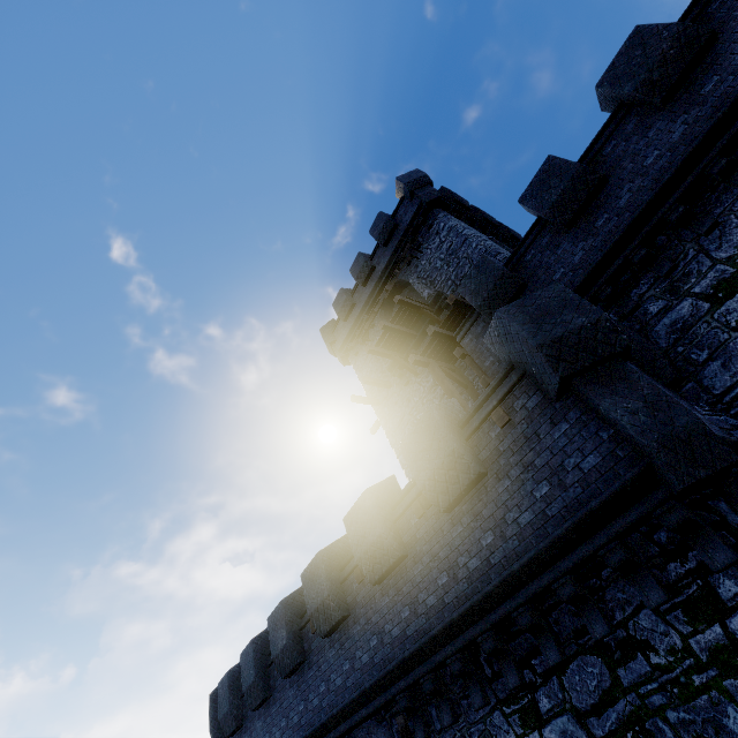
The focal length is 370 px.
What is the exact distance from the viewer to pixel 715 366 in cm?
720

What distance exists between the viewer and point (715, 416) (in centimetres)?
668

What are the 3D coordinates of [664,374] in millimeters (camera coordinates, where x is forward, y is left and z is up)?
(7449, -5971, -105)

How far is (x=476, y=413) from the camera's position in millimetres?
7762

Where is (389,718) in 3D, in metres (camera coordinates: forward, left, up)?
(8.73, -0.48, -8.28)

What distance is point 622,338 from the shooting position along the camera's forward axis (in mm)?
6012

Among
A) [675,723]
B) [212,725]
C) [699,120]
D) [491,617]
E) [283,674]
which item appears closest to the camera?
[675,723]

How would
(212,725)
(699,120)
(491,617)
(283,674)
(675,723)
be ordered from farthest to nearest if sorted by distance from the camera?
1. (212,725)
2. (283,674)
3. (699,120)
4. (491,617)
5. (675,723)

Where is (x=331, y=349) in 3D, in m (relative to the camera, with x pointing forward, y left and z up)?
(23.88, 2.42, 1.23)

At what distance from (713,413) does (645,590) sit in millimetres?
3858

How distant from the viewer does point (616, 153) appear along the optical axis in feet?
29.7

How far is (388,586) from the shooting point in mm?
8883

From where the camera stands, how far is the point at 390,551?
8531 millimetres

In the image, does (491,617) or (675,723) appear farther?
(491,617)

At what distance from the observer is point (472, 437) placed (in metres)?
7.64

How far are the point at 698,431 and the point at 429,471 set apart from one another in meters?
4.40

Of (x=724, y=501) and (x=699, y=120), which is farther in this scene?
(x=699, y=120)

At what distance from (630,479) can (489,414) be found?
258 centimetres

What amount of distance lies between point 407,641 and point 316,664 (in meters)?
4.44

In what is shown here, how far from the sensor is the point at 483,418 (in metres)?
7.39

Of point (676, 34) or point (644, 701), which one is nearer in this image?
point (644, 701)

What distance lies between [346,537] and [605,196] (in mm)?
11896

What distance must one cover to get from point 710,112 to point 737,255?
10.1 feet
